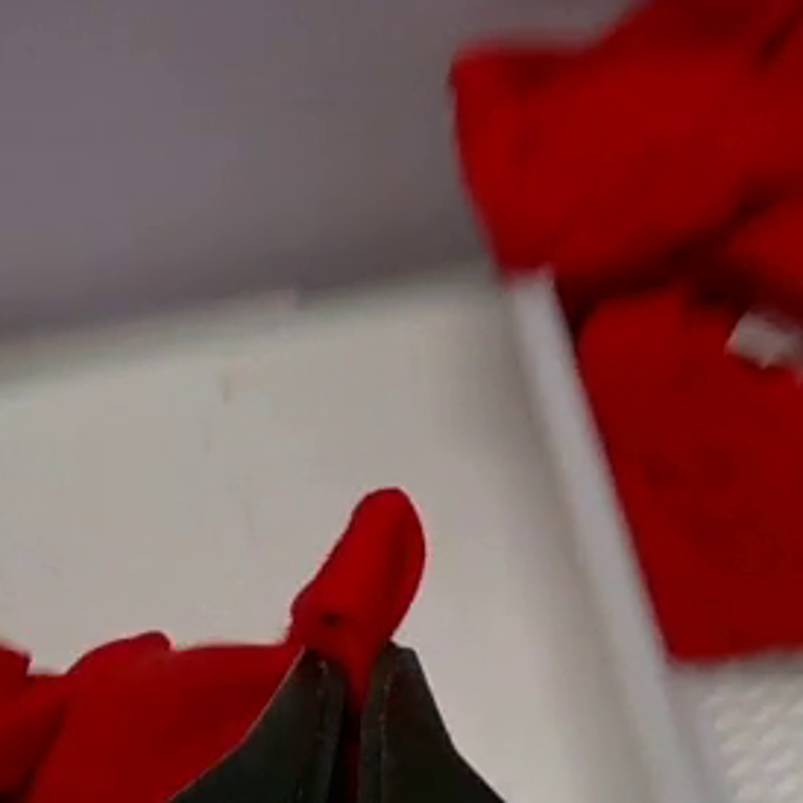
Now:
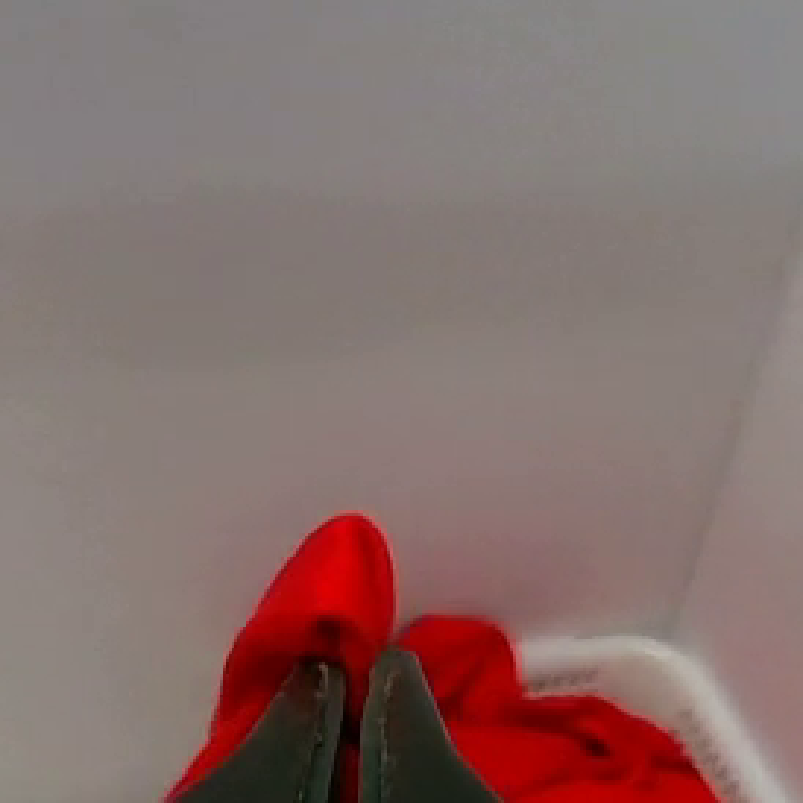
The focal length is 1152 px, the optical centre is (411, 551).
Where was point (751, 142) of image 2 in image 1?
out of view
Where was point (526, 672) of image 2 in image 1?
out of view
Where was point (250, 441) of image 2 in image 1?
out of view
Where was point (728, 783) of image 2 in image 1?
out of view
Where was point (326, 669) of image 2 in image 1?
on the gripper
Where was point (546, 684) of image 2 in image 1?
out of view
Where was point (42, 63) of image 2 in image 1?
out of view
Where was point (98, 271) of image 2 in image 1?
out of view
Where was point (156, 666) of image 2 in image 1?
[370, 8]
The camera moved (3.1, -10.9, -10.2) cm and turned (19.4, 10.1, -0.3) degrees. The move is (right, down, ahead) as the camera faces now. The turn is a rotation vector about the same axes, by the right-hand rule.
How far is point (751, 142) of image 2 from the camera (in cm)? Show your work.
Same point in image 1: out of view, so can't triangulate
Depth ≈ 46.2 cm
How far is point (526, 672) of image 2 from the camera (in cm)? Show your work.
Same point in image 1: out of view, so can't triangulate
Depth ≈ 62.4 cm
